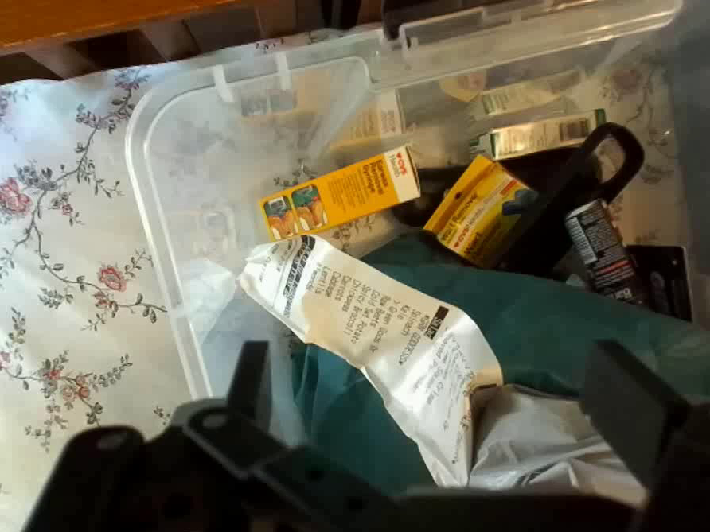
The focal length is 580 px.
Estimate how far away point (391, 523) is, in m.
0.079
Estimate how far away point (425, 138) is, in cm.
52.7
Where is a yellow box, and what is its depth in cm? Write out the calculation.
Location: (368, 185)
Edge pixels: (265, 224), (414, 169)
Size in pixels = sqrt((414 - 265)**2 + (224 - 169)**2) = 159 px
True size ~ 13.2 cm
Distance = focal length * true size / size in pixels = 580 * 13.2 / 159 = 48.2 cm
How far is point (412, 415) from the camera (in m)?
0.331
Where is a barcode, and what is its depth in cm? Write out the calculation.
Location: (581, 241)
Edge pixels: (569, 219), (591, 262)
Size in pixels = sqrt((591 - 569)**2 + (262 - 219)**2) = 48 px
True size ~ 4.0 cm
Distance = focal length * true size / size in pixels = 580 * 4.0 / 48 = 48.3 cm
